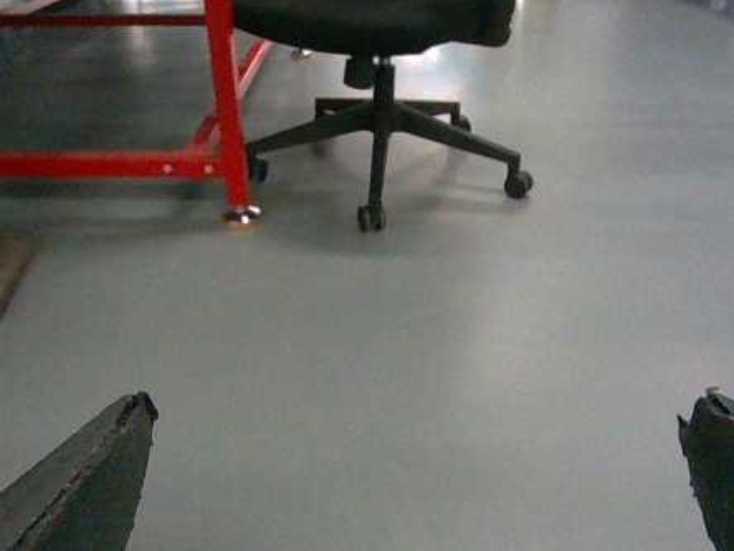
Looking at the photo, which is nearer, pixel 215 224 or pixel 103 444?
pixel 103 444

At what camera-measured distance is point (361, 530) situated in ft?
2.530

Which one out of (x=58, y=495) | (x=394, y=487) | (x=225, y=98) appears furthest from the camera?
(x=225, y=98)

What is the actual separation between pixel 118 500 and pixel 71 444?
1.1 cm

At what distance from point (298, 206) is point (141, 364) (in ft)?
1.865

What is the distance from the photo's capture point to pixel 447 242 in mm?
1324

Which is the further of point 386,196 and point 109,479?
point 386,196

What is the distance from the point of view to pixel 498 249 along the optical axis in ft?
4.263

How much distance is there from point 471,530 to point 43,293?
83.3cm

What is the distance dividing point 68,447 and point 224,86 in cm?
120.5

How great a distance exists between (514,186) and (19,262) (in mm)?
1024

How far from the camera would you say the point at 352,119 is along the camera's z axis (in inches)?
59.17

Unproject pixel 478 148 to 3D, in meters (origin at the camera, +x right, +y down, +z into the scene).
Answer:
(0.249, -0.286, 1.488)

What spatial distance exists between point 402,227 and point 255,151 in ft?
1.340

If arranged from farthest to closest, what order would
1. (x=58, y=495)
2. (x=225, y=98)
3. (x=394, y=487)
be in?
(x=225, y=98) → (x=394, y=487) → (x=58, y=495)

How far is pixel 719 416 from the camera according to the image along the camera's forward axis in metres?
0.091

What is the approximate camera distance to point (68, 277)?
120.5 cm

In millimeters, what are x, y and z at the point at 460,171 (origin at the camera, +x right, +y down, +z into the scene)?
(226, -253, 1616)

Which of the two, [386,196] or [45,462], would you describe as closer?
[45,462]

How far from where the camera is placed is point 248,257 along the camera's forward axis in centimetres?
126.9

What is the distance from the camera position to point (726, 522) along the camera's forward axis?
90mm

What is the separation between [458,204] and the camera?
4.803ft

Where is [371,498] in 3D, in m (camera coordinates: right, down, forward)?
(0.005, 0.272, 0.809)
